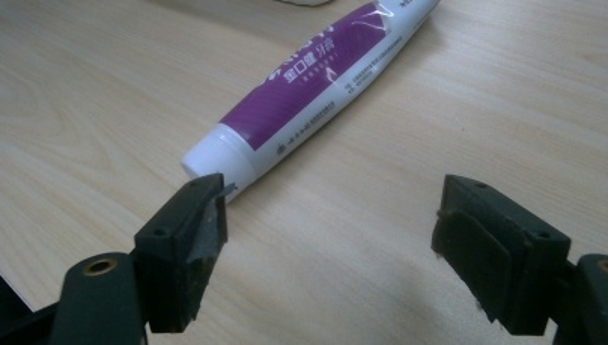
Along the optical axis, the spot at (88, 201) is offset behind the spot at (244, 305) by 0.03 m.
The range from the camera to the spot at (0, 237) is 0.15 m.
Between the spot at (562, 308) and the spot at (179, 74), the one that comes first in depth is the spot at (562, 308).
As far as I can tell, the spot at (39, 161) is 0.17 m from the camera.
The camera's distance to the spot at (447, 6) comes out to 0.21 m.
